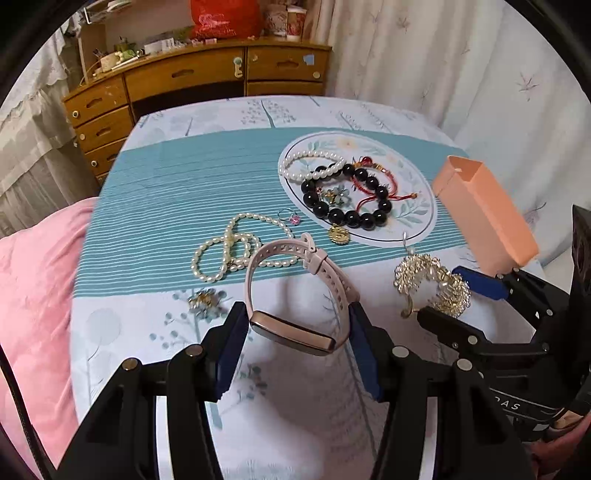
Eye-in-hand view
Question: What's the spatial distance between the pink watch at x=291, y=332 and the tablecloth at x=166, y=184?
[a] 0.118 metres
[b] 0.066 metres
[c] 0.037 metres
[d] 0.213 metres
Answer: d

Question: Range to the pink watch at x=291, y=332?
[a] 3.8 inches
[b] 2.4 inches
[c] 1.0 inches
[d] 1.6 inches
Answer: a

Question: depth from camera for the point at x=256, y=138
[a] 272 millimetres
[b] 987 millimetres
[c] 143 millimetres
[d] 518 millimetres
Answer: a

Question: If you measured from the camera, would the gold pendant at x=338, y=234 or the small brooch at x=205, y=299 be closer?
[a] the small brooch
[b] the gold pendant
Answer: a

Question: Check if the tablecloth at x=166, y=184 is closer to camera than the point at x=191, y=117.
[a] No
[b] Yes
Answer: b

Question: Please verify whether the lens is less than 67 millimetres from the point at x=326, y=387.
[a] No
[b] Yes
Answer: a

